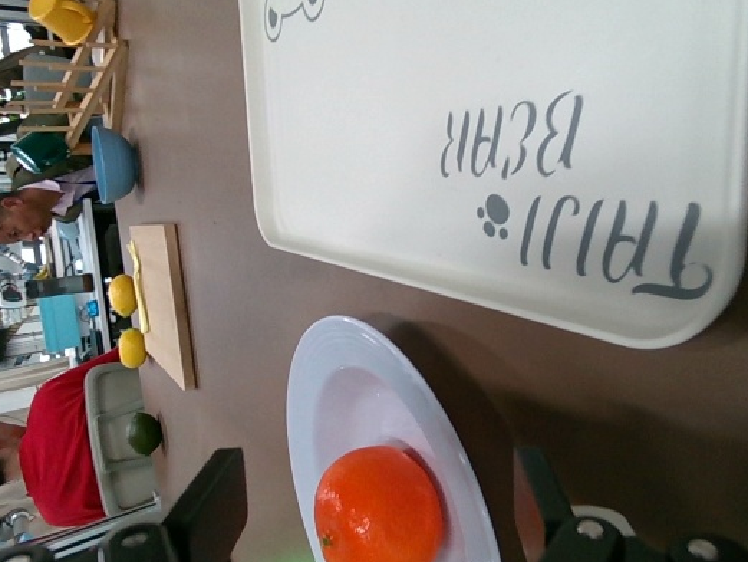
The orange seen at (379,525) won't move. To reach it, does the plate seen at (358,394) go up or down in the image? Answer: Down
Is the plate seen at (358,394) supposed to come closer to the camera or go farther from the camera to get to the tray seen at (501,107)? Answer: Closer
Does the orange seen at (379,525) need to move down or up in the image so that it reaches the tray seen at (501,107)? Answer: Up
